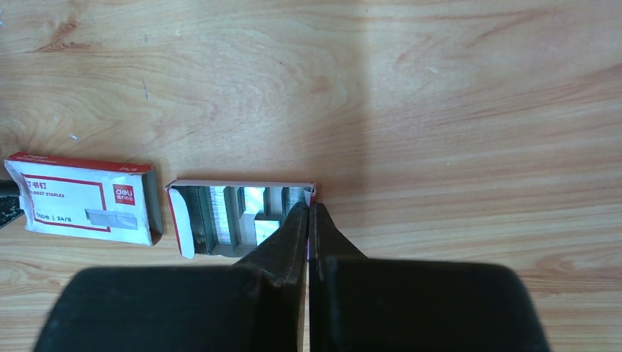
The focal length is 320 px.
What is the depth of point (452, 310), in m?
0.031
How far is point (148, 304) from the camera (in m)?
0.032
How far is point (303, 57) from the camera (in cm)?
12.6
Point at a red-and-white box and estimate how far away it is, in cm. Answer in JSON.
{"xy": [87, 198], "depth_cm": 14.9}
